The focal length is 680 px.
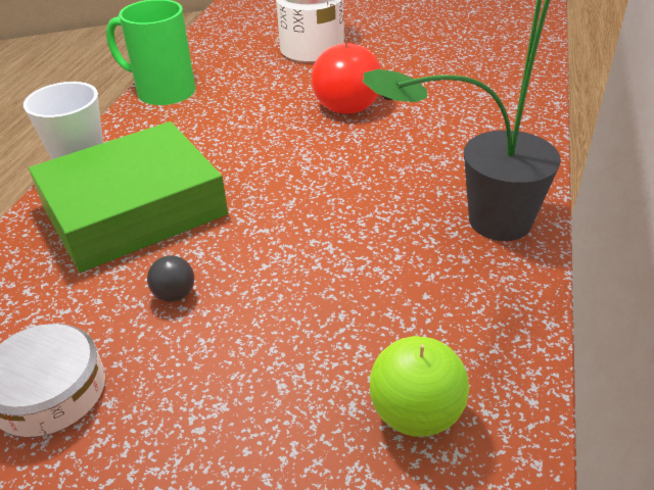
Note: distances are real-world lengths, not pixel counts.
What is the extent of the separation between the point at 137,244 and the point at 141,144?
0.386 feet

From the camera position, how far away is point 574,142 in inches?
95.93

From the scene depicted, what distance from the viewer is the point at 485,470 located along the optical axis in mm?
463

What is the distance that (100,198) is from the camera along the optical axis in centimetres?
63.0

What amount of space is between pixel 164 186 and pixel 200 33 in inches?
18.19

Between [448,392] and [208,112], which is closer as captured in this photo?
[448,392]

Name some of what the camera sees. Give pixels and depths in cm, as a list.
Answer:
- cup [69, 126]: 69.0 cm
- mug [155, 50]: 81.0 cm
- box [128, 194]: 63.3 cm
- ball [171, 279]: 56.7 cm

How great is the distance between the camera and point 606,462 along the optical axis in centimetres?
111.3

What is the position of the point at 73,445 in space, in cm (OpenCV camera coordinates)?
(-18.1, 14.3, 48.7)

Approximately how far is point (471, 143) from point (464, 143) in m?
0.144

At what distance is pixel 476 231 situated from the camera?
2.137ft

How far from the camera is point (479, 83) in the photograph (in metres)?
0.540

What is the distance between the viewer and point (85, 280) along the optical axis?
0.617m

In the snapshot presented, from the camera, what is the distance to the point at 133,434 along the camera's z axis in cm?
49.2

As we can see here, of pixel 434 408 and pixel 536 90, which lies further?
pixel 536 90

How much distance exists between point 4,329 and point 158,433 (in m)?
0.183

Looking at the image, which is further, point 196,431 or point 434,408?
point 196,431

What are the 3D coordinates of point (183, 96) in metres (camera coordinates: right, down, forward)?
(-0.181, -0.187, 0.862)
